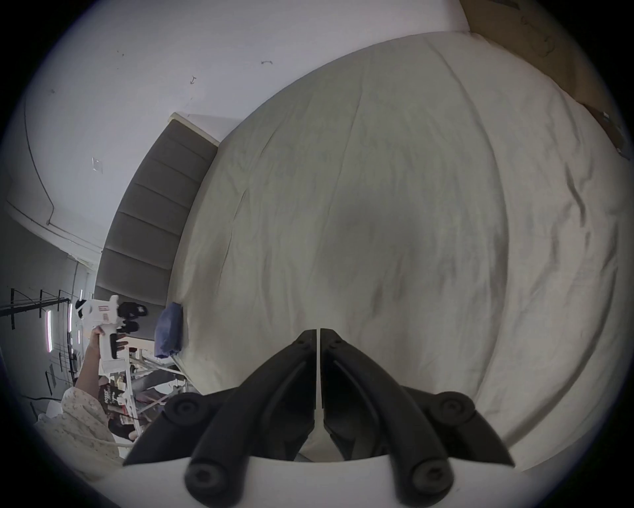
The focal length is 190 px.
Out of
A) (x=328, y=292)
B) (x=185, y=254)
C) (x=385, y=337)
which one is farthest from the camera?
(x=185, y=254)

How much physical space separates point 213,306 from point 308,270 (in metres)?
0.262

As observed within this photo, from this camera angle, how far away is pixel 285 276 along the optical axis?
26.6 centimetres

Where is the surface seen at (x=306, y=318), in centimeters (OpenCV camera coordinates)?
(-1.3, 8.0, 22.7)

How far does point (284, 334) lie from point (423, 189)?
0.256 meters

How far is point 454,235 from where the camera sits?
6.22 inches

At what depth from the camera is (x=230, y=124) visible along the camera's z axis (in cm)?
84.1

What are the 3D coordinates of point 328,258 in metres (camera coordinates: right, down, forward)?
(0.015, 0.005, 0.236)

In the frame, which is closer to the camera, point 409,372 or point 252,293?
point 409,372

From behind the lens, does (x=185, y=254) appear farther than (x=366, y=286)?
Yes

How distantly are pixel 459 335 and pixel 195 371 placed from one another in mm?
537

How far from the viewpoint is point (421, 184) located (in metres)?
0.192

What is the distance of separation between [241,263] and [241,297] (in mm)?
68

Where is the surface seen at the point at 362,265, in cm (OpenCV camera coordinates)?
(5.1, 1.3, 20.8)

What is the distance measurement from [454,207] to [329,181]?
18.2cm

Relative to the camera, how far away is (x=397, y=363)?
6.05 inches

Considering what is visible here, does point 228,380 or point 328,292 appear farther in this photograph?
point 228,380

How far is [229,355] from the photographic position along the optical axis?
0.288m

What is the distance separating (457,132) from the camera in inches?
6.91

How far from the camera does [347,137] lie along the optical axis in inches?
11.30

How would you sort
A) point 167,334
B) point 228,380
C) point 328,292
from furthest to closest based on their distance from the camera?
point 167,334 > point 228,380 > point 328,292

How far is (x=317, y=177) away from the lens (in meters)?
0.293

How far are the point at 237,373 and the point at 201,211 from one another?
0.601 meters
